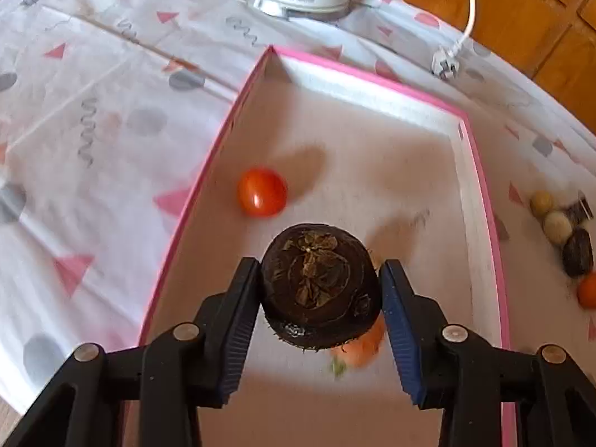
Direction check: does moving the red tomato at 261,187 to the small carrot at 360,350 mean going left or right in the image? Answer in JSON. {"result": "right"}
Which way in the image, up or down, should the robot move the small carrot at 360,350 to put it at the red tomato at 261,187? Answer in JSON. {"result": "up"}
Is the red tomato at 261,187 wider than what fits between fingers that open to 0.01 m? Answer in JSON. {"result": true}
